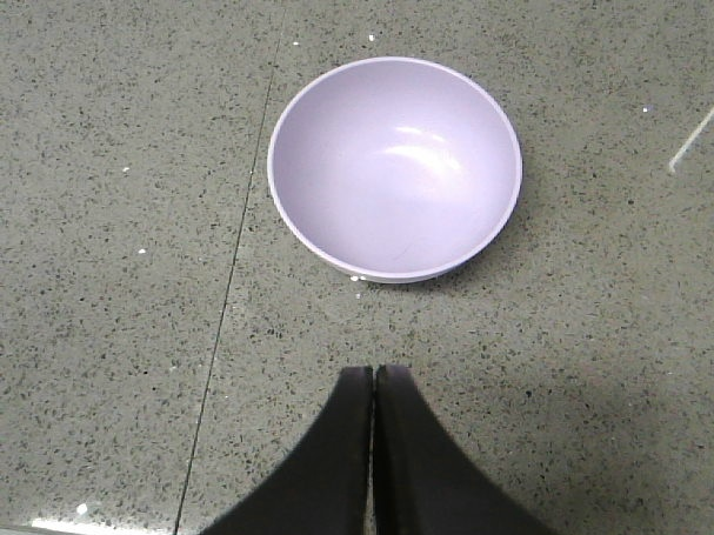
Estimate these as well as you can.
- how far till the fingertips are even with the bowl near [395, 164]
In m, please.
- Around 0.256 meters to go.
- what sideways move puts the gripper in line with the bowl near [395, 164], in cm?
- Approximately 1.5 centimeters right.
